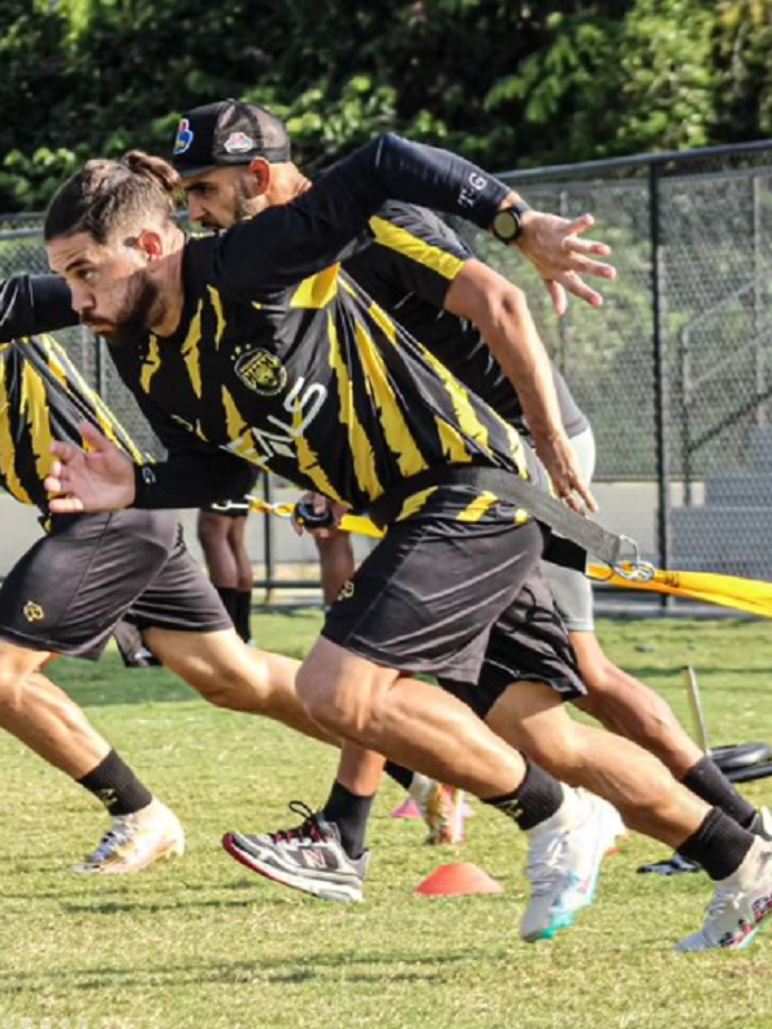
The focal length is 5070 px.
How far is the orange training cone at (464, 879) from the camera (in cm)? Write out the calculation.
Edge pixels: (414, 890), (502, 886)
Real size across the view ≈ 23.0 cm
Apparent size = √((502 - 414)² + (890 - 886)²) = 88 px
Distance = focal length · real size / apparent size = 5070 · 23.0 / 88 = 1325.1 cm
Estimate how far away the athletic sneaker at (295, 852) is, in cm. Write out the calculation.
Edge pixels: (229, 832), (362, 899)
Real size across the view ≈ 38.3 cm
Apparent size = √((362 - 229)² + (899 - 832)²) = 149 px
Distance = focal length · real size / apparent size = 5070 · 38.3 / 149 = 1303.2 cm
